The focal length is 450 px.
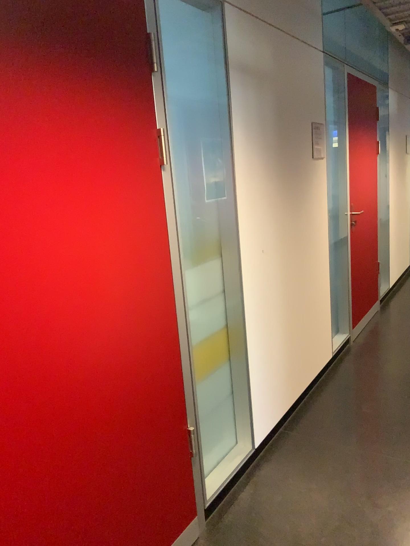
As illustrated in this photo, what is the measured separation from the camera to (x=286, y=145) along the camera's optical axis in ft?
8.20

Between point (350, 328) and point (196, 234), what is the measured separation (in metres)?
2.37

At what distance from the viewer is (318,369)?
309 cm

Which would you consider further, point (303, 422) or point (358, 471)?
point (303, 422)

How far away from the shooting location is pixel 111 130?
1379 millimetres

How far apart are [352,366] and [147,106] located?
2529mm

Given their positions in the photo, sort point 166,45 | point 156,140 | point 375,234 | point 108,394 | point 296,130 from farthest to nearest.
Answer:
1. point 375,234
2. point 296,130
3. point 166,45
4. point 156,140
5. point 108,394

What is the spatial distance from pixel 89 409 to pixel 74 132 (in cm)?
80

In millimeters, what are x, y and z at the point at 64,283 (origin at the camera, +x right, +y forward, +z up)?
(-387, 1255, -46)

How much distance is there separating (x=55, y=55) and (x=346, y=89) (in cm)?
279

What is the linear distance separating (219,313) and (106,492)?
96cm

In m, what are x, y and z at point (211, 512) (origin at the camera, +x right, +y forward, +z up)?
(0.03, 2.00, -1.08)

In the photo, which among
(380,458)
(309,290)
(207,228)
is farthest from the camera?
(309,290)

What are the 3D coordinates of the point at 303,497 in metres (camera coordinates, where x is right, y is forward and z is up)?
(0.44, 2.04, -1.03)

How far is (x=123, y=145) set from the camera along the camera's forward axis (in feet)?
4.69

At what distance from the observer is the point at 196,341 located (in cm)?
202

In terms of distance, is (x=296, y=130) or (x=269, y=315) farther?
(x=296, y=130)

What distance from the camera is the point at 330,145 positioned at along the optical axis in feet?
10.5

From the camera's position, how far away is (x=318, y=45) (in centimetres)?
285

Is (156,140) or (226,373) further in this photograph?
(226,373)

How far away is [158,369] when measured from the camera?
1626 mm

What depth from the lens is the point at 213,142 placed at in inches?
81.3

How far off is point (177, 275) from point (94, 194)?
498 mm
